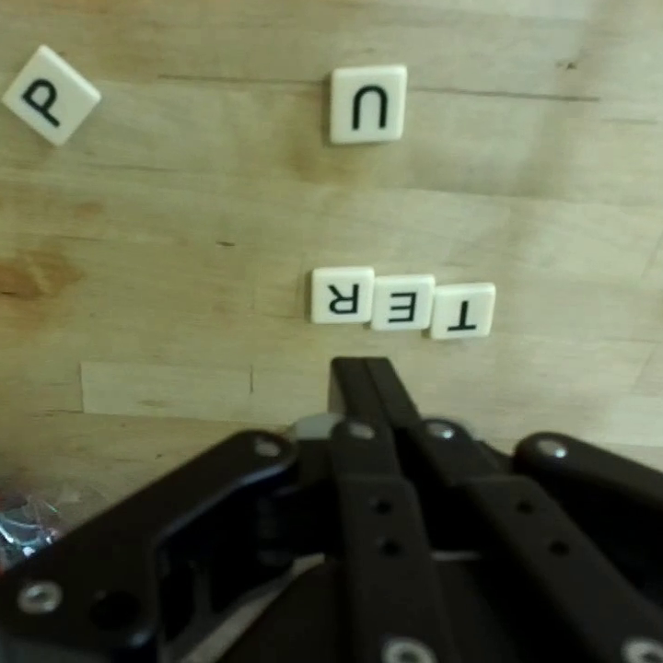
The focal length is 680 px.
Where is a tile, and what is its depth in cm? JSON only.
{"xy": [52, 98], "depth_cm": 17.4}
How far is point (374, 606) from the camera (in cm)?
7.5
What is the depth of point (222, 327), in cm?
22.0
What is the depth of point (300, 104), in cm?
17.8
